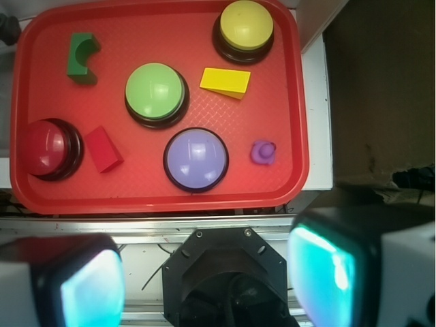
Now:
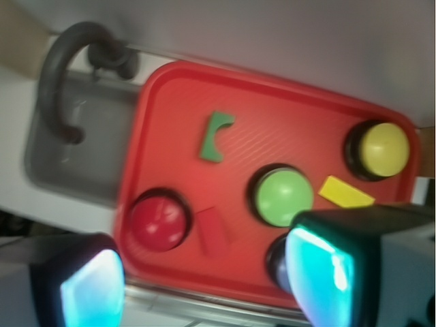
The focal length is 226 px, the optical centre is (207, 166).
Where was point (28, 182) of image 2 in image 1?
out of view
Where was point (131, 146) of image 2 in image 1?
[17, 90]
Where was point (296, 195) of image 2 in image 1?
[161, 82]
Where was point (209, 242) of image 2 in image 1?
[99, 158]
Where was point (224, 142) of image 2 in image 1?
[98, 65]
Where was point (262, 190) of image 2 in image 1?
[127, 85]
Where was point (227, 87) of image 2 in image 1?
[93, 20]
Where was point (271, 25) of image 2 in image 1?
out of view
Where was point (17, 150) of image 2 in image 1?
out of view
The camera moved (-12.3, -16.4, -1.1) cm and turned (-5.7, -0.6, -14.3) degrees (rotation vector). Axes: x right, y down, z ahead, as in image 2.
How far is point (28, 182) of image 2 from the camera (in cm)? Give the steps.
Match in image 1: out of view, so can't triangulate
Estimated depth ≈ 29.2 cm
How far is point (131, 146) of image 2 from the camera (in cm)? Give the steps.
Match in image 1: (17, 90)
Lens distortion: too large to triangulate
Estimated depth ≈ 27.7 cm
